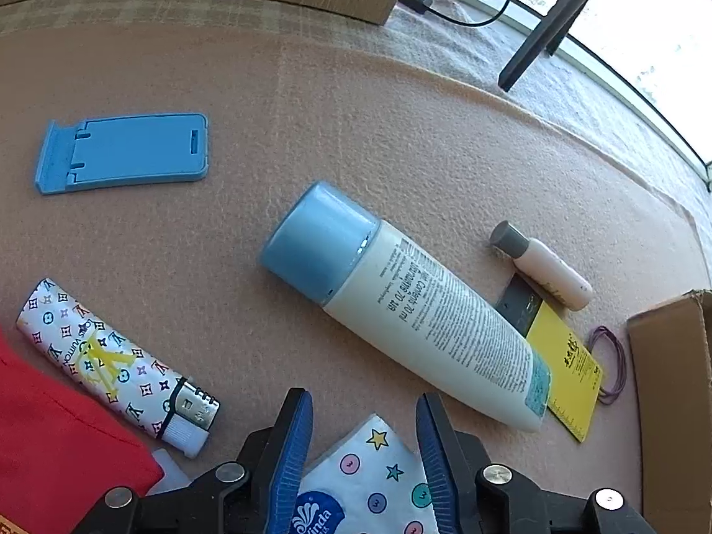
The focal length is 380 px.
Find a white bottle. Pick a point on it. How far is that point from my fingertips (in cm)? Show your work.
Where the fingertips would meet: at (364, 399), depth ≈ 13.1 cm
White bottle: at (378, 283), depth ≈ 13.0 cm
Forward = object depth - fingertip depth = 13.0 - 13.1 = -0.1 cm
Right of the fingertips ≈ 0.5 cm
Down from the fingertips ≈ -4.0 cm
Straight-line distance = √(forward² + right² + down²) = √((-0.1)² + 0.5² + (-4.0)²) = 4.0 cm
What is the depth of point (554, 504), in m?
0.071
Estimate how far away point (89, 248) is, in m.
0.118
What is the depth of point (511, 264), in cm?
20.1
